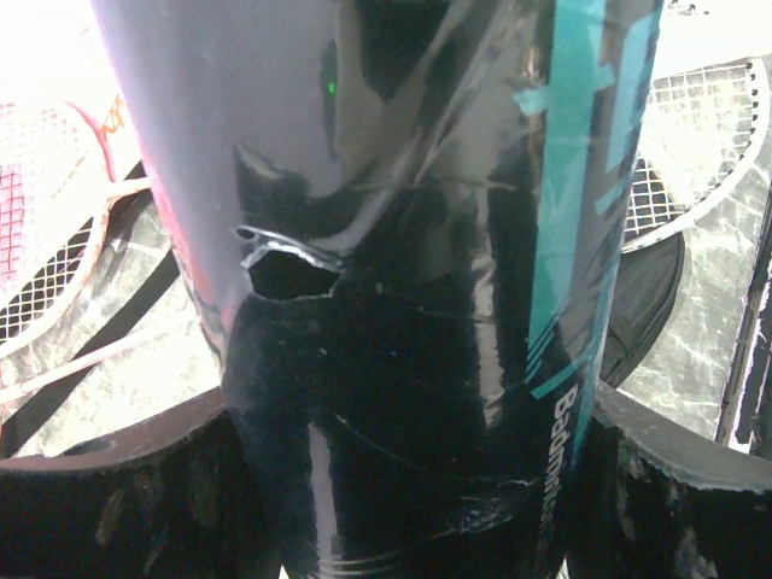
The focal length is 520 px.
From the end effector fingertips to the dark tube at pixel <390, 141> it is 103 millimeters.
